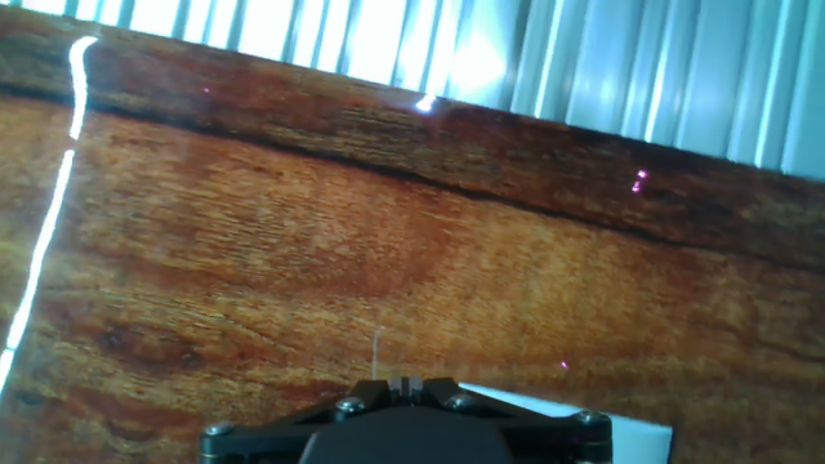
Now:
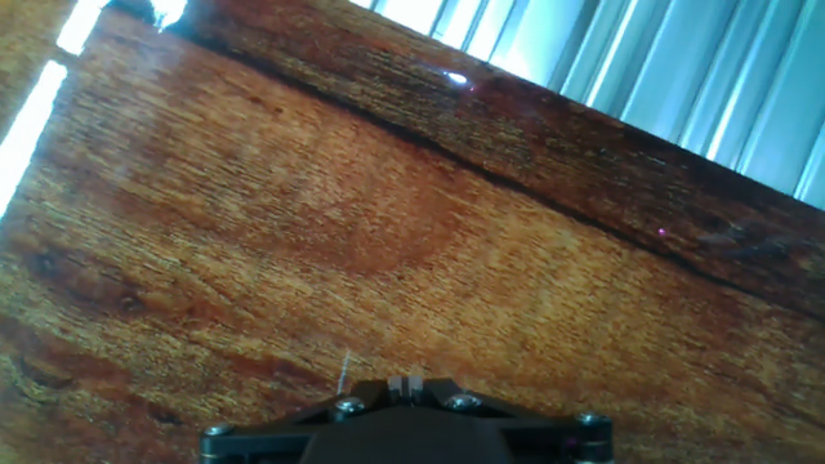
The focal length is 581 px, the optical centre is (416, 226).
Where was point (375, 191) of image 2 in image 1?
[374, 224]
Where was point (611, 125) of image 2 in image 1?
[559, 130]
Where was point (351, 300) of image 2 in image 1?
[372, 320]
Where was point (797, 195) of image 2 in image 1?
[729, 156]
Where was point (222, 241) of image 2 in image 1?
[255, 292]
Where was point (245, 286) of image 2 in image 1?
[282, 326]
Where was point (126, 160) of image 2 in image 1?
[162, 240]
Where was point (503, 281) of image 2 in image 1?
[496, 279]
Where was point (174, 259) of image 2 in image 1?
[219, 315]
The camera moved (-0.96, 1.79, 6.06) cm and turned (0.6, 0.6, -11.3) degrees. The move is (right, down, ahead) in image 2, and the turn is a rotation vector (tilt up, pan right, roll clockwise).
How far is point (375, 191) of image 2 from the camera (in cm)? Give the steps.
Same point in image 1: (374, 224)
Lens distortion: small
With the camera's turn undone = (374, 224) rotated by (-0.6, -0.6, 11.3) degrees = (369, 221)
Parallax in y = 221 - 191 = 30 px
Pixels from centre = 221 - 226 = -5 px
Depth = (focal length * move down - pixels from centre * move ahead) / parallax = (581 * 1.79 - (-5) * 6.06) / 30 = (1039.99 - (-30.3)) / 30 = 1070.29 / 30 = 35.7 cm
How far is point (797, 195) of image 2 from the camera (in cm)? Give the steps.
Same point in image 1: (729, 156)
Lens distortion: small
With the camera's turn undone = (729, 156) rotated by (-0.6, -0.6, 11.3) degrees = (728, 224)
Parallax in x = 728 - 797 = -69 px
Pixels from centre = 728 - 416 = 312 px
Depth = (focal length * move right - pixels from centre * move ahead) / parallax = (581 * (-0.96) - 312 * 6.06) / (-69) = (-557.76 - 1890.72) / (-69) = -2448.48 / (-69) = 35.5 cm
